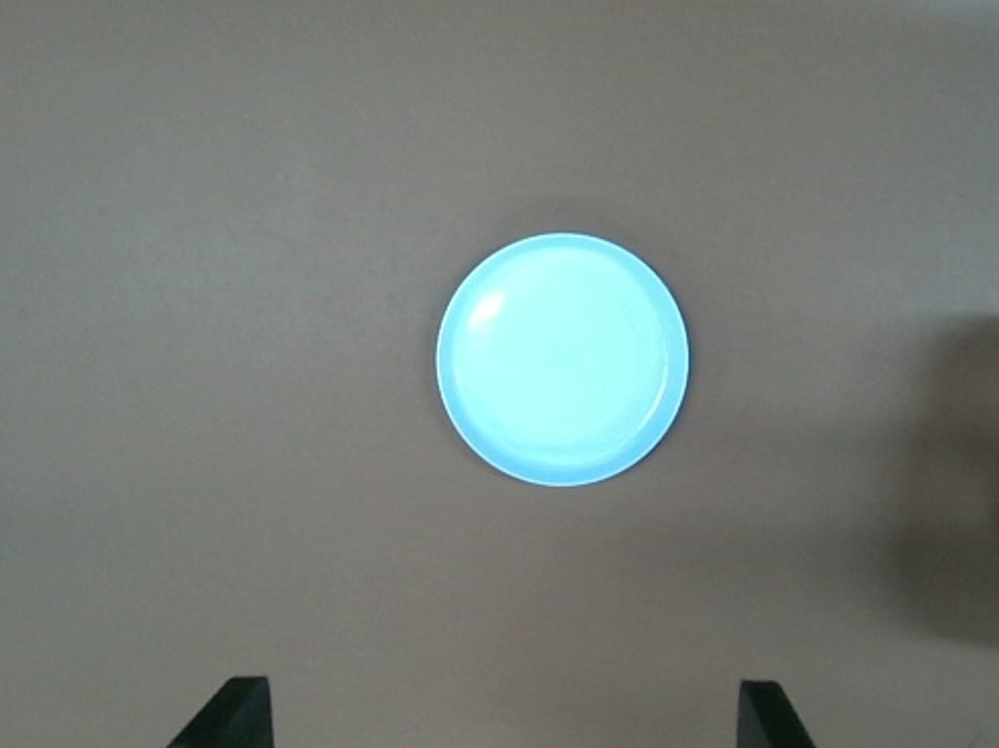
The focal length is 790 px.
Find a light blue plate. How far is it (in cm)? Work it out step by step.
Position in the image: (562, 358)
Opposite edges: (436, 359), (689, 359)
Size in pixels = 689 - 436 = 253 px
True size: about 18.7 cm
Distance = focal length * true size / size in pixels = 790 * 18.7 / 253 = 58.4 cm
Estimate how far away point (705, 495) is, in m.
0.61
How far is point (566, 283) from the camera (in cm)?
58.9
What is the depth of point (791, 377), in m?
0.60
